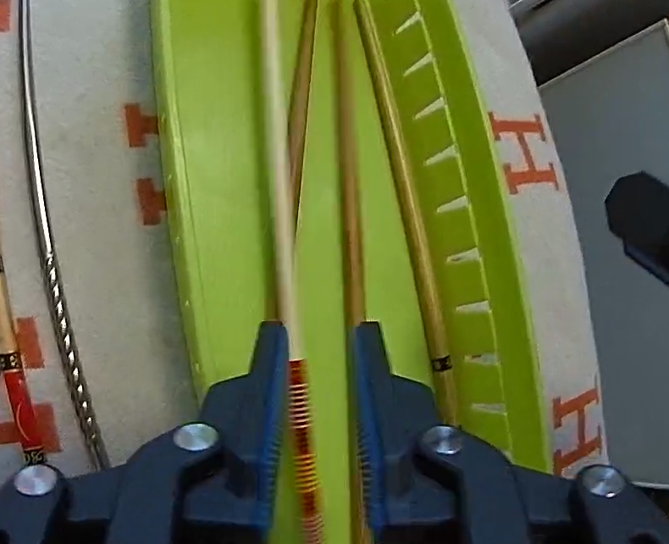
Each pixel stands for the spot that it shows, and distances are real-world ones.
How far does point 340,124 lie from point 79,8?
11.5 centimetres

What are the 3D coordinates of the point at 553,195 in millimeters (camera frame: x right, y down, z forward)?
(120, -39, 266)

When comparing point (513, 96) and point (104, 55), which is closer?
point (104, 55)

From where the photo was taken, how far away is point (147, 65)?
17.3cm

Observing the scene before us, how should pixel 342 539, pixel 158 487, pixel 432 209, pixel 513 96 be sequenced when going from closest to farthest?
pixel 158 487, pixel 342 539, pixel 432 209, pixel 513 96

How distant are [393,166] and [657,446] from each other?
0.577m

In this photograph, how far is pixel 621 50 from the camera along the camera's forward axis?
1.667 ft

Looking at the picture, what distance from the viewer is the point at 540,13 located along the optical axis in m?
0.574

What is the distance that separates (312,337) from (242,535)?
0.121 meters

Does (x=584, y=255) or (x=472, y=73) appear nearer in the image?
(x=472, y=73)

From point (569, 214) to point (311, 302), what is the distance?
167 mm

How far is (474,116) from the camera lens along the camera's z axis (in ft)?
0.611

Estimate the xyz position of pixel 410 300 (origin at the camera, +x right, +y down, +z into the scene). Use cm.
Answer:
(3.1, 1.2, 21.1)

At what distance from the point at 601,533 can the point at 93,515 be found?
0.071 m

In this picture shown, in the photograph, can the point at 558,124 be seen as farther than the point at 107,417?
Yes

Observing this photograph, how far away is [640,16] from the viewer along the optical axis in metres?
0.508

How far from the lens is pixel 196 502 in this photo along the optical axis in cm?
7.0

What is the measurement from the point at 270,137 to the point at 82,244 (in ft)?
0.261

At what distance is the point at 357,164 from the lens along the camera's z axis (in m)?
0.207

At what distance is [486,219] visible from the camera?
0.621ft

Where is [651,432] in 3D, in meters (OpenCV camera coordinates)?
(0.399, 0.214, 0.551)

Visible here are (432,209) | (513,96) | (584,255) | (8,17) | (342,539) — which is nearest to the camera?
(8,17)

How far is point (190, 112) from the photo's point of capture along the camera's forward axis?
0.178 m
